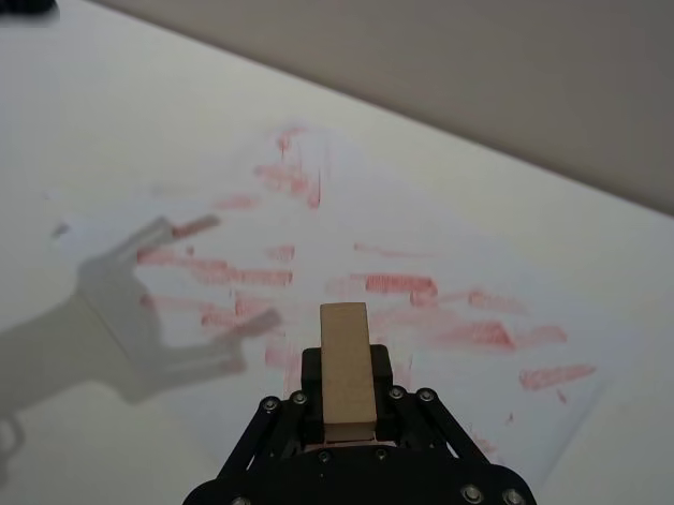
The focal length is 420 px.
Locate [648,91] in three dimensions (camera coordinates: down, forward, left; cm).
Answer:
(-10.3, 26.8, -19.8)

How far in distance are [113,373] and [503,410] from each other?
0.638 feet

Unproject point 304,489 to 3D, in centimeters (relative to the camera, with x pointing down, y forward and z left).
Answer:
(5.7, 10.0, 0.8)

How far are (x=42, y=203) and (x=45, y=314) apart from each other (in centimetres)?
8.9

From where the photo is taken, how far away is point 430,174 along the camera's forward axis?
309mm

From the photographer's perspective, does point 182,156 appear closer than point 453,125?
Yes

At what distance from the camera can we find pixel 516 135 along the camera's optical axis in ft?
1.10

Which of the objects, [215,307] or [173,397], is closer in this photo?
[173,397]

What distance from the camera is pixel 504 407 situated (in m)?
0.21

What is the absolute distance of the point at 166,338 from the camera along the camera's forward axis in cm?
22.1

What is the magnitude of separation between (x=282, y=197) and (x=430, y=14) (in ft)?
0.57

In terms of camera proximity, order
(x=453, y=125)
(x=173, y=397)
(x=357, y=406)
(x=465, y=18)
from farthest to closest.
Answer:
(x=453, y=125), (x=465, y=18), (x=173, y=397), (x=357, y=406)

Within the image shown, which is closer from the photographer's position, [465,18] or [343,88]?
[465,18]

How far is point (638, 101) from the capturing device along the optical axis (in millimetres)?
274

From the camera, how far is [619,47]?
0.853ft

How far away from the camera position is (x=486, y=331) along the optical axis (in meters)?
0.23

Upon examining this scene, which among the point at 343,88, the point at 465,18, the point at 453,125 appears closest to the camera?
the point at 465,18

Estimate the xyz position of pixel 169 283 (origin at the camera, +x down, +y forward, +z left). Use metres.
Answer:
(0.018, 0.241, 0.096)

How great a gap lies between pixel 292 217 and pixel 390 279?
76mm

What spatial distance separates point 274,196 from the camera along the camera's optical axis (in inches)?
11.28

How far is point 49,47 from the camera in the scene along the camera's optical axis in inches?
15.24

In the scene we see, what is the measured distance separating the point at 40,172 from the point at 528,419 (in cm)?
34.3

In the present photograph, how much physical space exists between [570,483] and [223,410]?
0.531 ft
